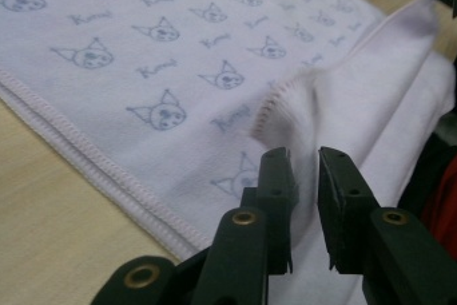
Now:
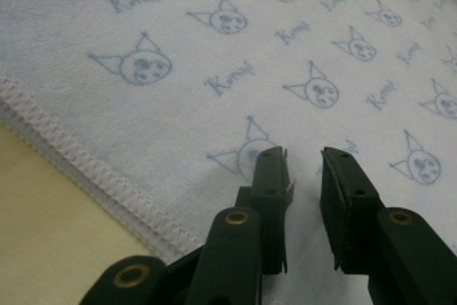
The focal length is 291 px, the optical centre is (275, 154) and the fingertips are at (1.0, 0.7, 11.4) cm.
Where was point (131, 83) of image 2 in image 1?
[81, 67]
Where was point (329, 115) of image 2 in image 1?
[230, 93]
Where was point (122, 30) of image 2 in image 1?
[78, 35]
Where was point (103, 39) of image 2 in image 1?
[63, 40]
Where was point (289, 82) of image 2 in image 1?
[203, 73]
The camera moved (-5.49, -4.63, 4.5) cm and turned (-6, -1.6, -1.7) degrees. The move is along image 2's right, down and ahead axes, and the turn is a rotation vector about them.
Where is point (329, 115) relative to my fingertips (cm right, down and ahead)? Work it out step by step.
In image 1: (230, 93)
Lens distortion: small
With the camera's turn undone = (230, 93) rotated by (6, 1.6, 1.7) degrees = (239, 59)
Parallax in x = 239 - 329 = -90 px
Pixels from centre = 239 - 275 = -36 px
Depth = (focal length * move right - pixels from centre * move ahead) / parallax = (291 * (-5.49) - (-36) * 4.5) / (-90) = (-1597.59 - (-162)) / (-90) = -1435.59 / (-90) = 16.0 cm
Right of the camera = (x - centre x) * depth / focal length = (329 - 275) * 16.0 / 291 = 3.0 cm
Down from the camera = (y - centre y) * depth / focal length = (115 - 154) * 16.0 / 291 = -2.1 cm
Offset = (right, down, depth) - fingertips = (3.0, -2.1, 16.0) - (1.0, 0.7, 11.4) = (2.0, -2.8, 4.6) cm
Between the fingers? no
